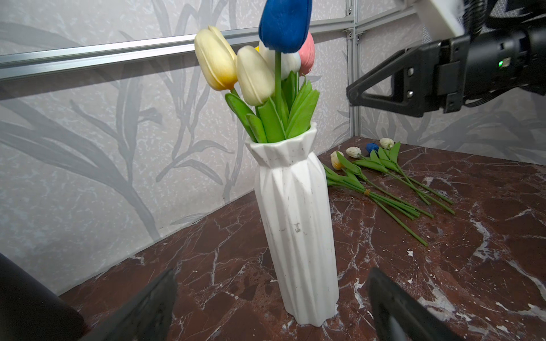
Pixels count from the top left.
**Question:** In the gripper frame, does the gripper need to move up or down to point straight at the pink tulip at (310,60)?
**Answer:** up

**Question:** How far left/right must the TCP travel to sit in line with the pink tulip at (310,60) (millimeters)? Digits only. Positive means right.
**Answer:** 40

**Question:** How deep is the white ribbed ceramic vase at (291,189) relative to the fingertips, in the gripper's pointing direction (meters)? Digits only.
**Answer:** 0.09

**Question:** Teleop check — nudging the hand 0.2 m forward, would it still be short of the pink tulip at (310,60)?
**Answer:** no

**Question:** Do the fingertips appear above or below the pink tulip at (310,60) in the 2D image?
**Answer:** below

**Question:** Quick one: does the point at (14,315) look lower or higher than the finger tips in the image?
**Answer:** lower

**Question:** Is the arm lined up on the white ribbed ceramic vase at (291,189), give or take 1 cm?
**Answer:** no

